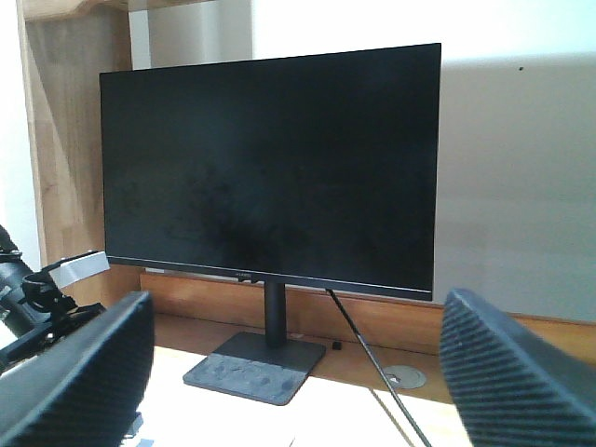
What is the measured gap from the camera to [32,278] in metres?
0.492

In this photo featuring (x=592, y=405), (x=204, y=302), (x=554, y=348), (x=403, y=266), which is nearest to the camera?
(x=592, y=405)

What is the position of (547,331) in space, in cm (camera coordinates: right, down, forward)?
(38.7, 18.5, 72.3)

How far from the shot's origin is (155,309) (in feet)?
3.181

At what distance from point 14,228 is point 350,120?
0.602 meters

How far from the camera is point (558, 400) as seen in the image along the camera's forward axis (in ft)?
0.240

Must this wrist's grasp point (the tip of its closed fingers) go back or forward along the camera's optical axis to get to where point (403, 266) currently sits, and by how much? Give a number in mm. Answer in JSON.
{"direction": "forward", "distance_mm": 487}

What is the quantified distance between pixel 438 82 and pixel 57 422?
57.2 cm

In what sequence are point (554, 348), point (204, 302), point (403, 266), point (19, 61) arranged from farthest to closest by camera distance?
point (204, 302) > point (19, 61) > point (403, 266) > point (554, 348)

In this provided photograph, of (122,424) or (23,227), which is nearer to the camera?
(122,424)

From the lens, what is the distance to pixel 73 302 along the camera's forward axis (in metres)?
0.537

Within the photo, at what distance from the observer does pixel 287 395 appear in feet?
2.146

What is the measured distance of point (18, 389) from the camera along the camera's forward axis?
0.073m

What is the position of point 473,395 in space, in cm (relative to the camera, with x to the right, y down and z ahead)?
(3.9, 4.1, 10.4)

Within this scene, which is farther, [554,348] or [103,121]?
[103,121]

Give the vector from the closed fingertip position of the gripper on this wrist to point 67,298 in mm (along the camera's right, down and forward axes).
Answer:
(-260, 68, 408)

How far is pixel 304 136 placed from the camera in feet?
2.097

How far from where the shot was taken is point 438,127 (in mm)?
577

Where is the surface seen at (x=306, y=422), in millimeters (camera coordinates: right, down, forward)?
(12, 271, 599)

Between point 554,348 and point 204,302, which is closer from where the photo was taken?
point 554,348

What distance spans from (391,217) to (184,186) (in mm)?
323

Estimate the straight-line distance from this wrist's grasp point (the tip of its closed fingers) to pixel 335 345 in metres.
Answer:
0.725

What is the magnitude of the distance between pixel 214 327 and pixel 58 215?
34.5 cm

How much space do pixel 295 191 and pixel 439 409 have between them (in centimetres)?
35.7

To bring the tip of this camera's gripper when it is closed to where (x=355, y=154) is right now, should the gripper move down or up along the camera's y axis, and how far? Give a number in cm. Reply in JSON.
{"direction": "up", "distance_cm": 10.7}

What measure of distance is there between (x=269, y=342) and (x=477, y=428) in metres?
0.723

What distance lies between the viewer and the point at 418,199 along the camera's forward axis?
23.30 inches
